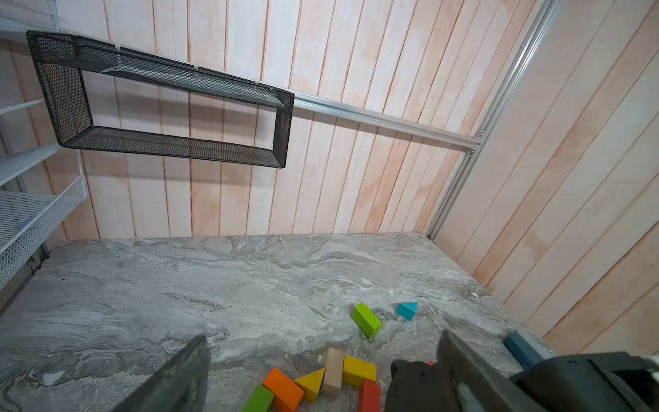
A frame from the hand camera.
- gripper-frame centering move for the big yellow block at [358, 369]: right: 58 mm / down: 310 mm
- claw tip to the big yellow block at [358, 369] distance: 359 mm
